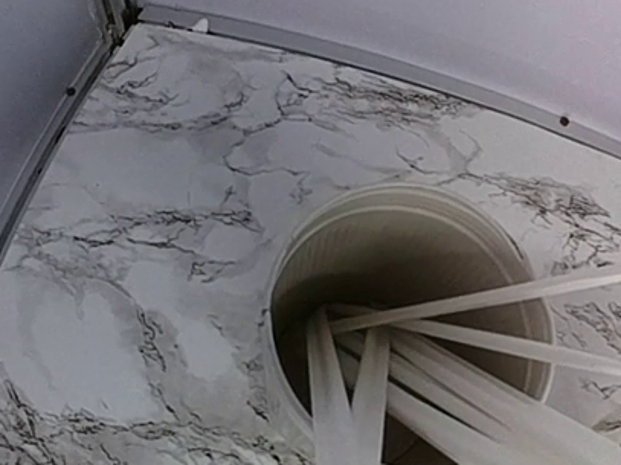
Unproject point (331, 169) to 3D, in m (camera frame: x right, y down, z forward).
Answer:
(0.015, -0.045, 0.371)

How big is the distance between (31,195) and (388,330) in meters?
0.28

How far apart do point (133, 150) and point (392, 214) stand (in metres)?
0.24

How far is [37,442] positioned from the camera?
10.84 inches

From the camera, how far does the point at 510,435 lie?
14.1cm

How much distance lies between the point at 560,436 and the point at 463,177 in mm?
274

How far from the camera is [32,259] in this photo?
0.33m

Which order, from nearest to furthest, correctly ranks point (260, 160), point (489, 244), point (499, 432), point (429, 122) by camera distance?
point (499, 432), point (489, 244), point (260, 160), point (429, 122)

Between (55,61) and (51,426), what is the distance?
0.31m

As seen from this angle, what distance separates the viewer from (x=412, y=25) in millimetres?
406

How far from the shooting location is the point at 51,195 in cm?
34.9

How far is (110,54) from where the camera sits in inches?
18.09

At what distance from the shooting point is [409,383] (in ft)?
0.65

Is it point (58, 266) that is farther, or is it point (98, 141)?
point (98, 141)

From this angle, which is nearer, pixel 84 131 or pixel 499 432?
pixel 499 432

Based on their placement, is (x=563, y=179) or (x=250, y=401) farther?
(x=563, y=179)

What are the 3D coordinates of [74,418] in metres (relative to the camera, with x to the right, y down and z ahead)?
(-0.150, 0.112, 0.284)

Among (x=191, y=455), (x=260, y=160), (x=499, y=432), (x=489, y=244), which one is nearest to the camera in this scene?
(x=499, y=432)

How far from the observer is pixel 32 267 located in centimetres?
32.5

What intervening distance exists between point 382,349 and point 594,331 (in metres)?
0.20

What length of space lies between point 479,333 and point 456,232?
44 millimetres

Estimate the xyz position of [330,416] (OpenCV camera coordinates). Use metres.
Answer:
(0.006, 0.056, 0.151)

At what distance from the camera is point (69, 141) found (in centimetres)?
37.0
